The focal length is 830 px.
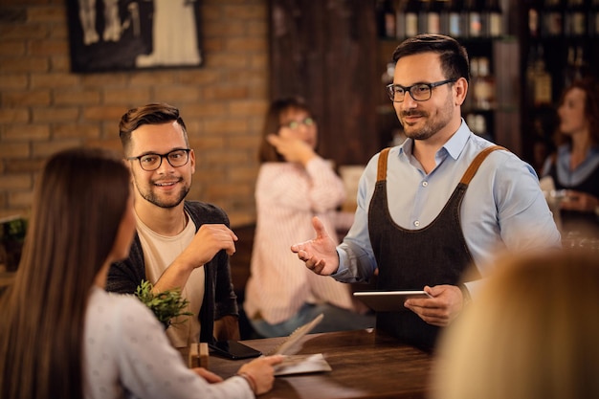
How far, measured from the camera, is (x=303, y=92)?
224 inches

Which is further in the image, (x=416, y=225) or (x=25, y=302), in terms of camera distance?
(x=416, y=225)

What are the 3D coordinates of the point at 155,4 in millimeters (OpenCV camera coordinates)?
(-937, -1270, 5414)

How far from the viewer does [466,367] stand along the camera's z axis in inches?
48.0

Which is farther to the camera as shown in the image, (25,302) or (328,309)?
(328,309)

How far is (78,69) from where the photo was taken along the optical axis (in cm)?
539

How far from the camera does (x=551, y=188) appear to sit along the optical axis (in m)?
4.68

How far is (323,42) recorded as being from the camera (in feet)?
18.7

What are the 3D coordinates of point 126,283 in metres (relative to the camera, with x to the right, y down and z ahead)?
(-0.51, 0.25, 2.44)

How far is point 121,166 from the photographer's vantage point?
5.56 feet

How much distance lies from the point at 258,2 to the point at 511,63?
75.4 inches

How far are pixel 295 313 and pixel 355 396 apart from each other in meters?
2.47

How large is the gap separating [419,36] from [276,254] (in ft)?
6.58

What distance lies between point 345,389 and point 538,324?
91cm

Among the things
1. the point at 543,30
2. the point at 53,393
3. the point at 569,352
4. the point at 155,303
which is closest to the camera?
the point at 569,352

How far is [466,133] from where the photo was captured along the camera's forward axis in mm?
2652

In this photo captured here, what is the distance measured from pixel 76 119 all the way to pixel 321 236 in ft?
10.8

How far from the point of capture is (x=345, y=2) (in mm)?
5723

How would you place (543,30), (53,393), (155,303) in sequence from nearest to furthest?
(53,393), (155,303), (543,30)

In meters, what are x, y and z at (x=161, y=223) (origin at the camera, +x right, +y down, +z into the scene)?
(-0.44, 0.08, 2.63)

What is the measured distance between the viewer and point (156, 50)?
5.46 m

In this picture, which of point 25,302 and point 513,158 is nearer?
point 25,302

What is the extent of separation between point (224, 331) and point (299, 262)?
5.30 feet
